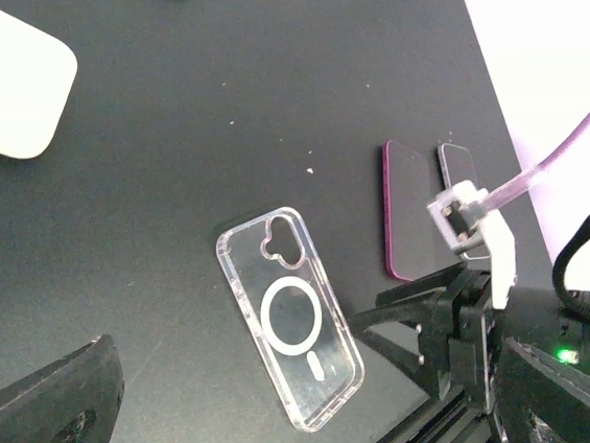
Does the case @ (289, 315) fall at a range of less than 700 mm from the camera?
Yes

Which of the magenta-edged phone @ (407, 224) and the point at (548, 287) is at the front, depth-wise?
The magenta-edged phone @ (407, 224)

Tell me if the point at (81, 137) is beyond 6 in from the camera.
Yes

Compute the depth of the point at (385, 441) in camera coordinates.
33.2 cm

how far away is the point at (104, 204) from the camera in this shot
23.7 cm

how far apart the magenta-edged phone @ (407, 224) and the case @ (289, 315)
18.5 cm

